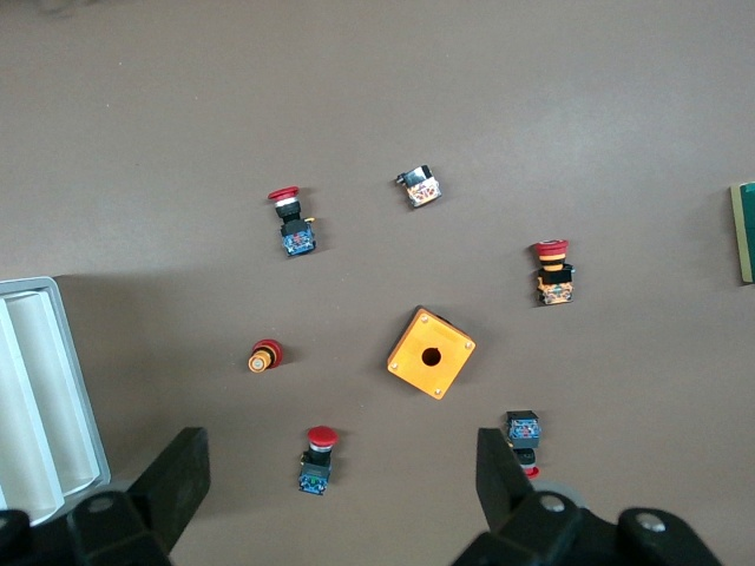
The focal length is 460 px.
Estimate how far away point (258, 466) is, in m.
0.60
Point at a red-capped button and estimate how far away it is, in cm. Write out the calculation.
Location: (323, 436)
Endpoints: (308, 436), (337, 436)
Span in pixels = 337 − 308 = 29 px
Real span ≈ 3.7 cm
Distance from the camera = focal length × real span / span in pixels = 460 × 3.7 / 29 = 58.7 cm
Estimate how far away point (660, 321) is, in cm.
57.0
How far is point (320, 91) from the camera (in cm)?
54.1
